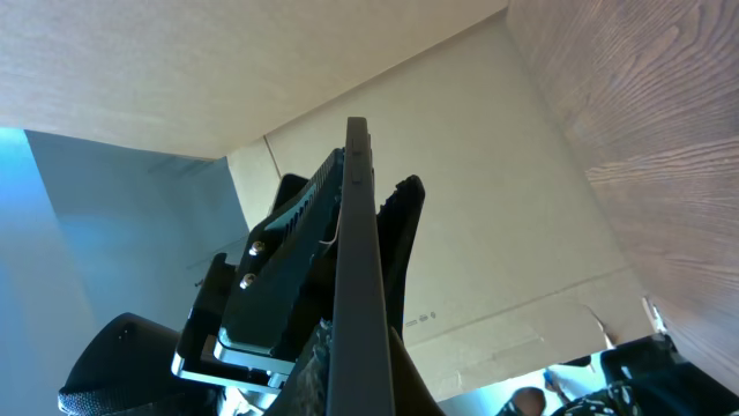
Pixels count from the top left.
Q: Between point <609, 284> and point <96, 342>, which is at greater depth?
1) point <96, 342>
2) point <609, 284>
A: 2
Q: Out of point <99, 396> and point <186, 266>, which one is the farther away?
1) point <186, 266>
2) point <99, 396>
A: 1
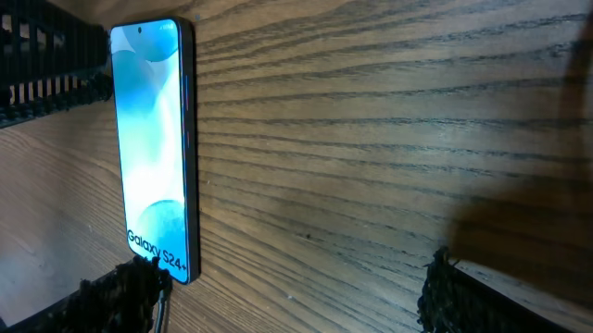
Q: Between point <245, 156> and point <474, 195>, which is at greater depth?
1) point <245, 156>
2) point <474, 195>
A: 1
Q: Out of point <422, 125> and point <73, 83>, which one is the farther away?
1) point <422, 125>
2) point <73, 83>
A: 2
